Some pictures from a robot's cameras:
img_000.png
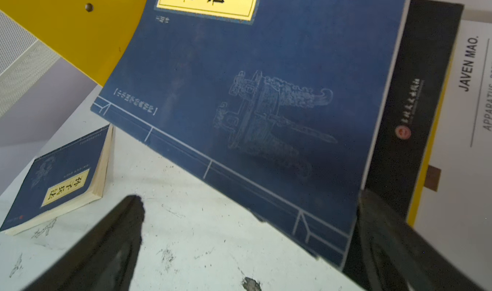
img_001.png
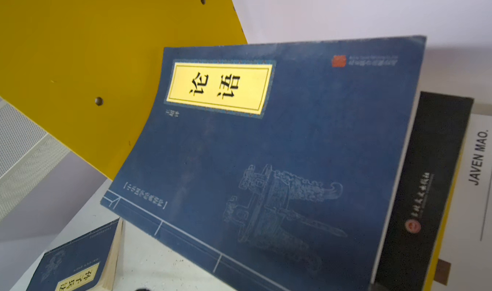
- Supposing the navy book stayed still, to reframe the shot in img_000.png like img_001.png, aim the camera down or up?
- up
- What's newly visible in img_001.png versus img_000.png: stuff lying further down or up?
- up
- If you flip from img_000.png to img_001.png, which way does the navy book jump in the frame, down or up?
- down
